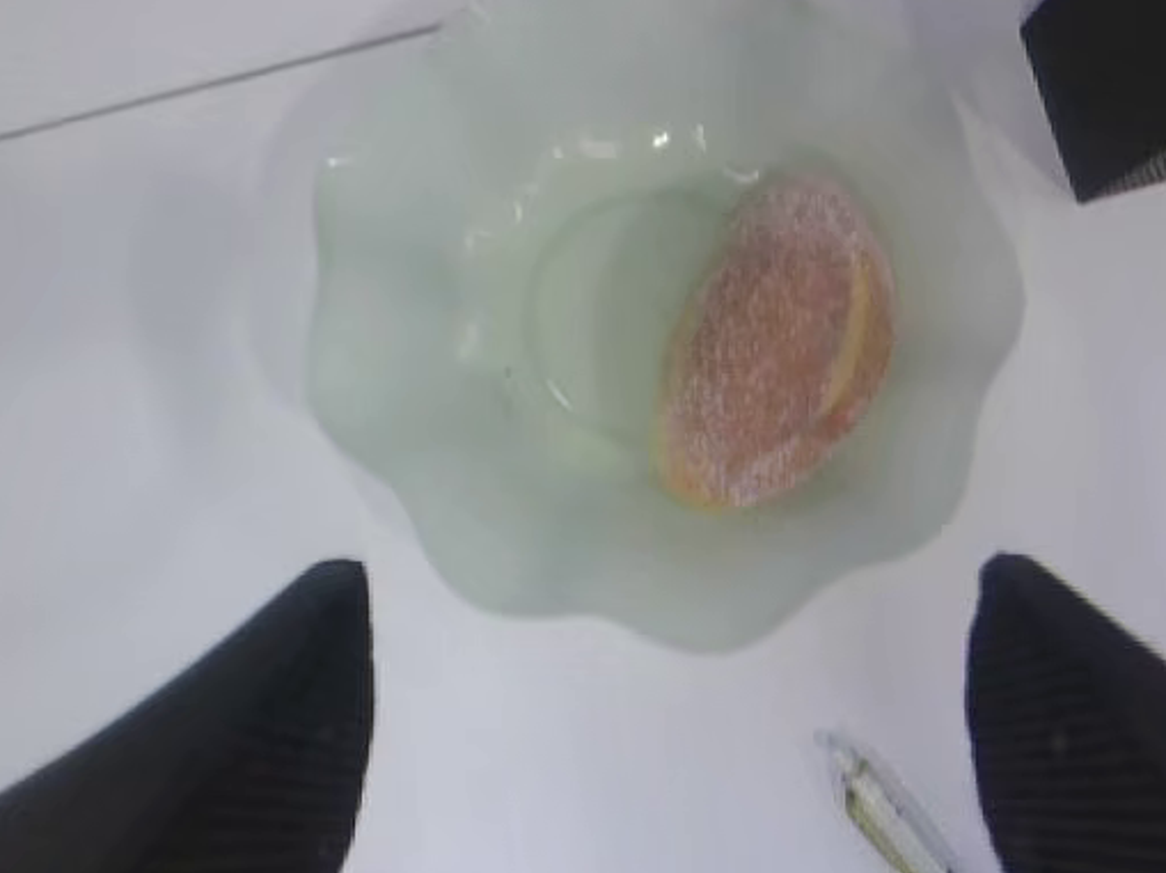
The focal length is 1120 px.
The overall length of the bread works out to eleven centimetres.
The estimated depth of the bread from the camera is thirty-three centimetres.
